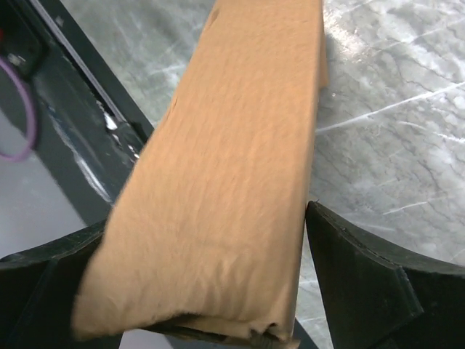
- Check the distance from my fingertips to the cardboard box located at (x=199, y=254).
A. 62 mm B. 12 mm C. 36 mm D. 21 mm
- A
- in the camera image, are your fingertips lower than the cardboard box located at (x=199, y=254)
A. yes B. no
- B
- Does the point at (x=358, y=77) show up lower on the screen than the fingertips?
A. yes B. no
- B
